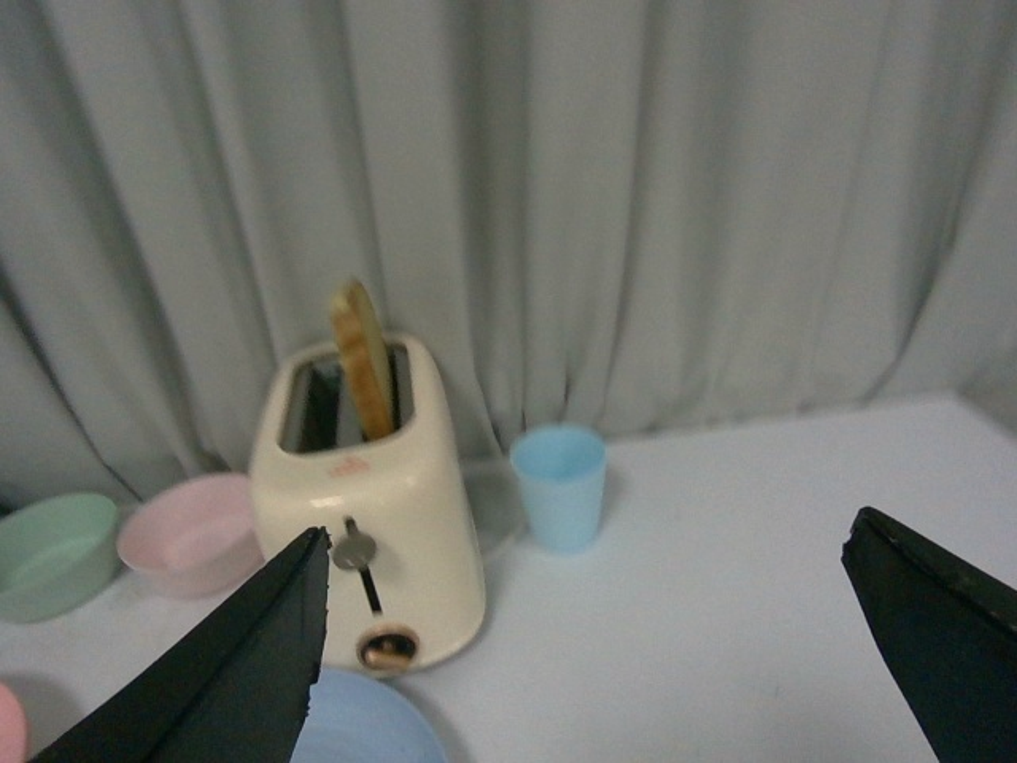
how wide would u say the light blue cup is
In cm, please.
approximately 6.3 centimetres
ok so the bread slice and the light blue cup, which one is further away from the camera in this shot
the light blue cup
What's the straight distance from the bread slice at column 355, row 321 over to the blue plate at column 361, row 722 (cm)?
approximately 25.0 centimetres
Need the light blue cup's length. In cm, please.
approximately 10.3 centimetres
